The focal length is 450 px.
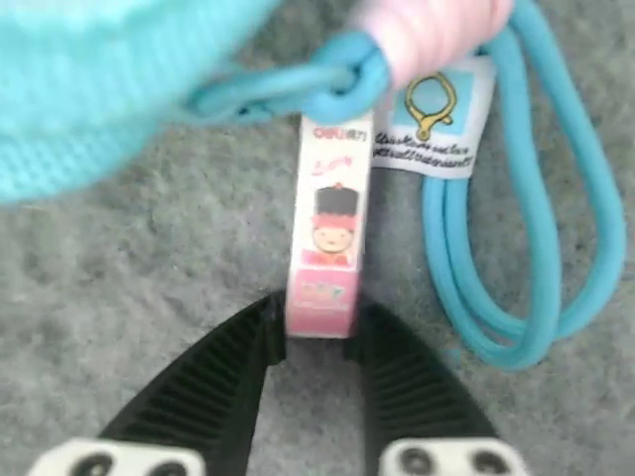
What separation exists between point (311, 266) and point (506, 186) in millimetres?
59

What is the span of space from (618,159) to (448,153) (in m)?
0.052

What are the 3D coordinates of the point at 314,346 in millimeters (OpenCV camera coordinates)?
(-4, 31, 127)

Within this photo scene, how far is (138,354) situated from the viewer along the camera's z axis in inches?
4.87

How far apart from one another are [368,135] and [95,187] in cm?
7.2

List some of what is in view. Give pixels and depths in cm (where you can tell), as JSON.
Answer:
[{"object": "white label", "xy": [437, 123], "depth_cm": 11.6}, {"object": "pink zipper tag", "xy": [326, 249], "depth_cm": 11.3}, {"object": "pouch", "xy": [90, 89]}]

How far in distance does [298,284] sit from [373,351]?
0.025 m

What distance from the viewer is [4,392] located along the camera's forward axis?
123mm

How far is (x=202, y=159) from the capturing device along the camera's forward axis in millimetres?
118

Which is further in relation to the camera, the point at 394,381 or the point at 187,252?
the point at 187,252

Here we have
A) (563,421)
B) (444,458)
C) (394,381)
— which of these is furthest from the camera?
(563,421)

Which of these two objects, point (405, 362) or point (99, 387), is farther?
point (99, 387)

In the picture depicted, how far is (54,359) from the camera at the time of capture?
0.122m

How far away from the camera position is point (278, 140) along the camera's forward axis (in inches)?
4.66

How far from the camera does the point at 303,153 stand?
0.108m

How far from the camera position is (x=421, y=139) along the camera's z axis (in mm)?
117

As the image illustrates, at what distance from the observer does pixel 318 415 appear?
130 millimetres

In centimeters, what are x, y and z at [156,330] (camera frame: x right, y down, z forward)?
(-4.7, 2.5, 12.3)
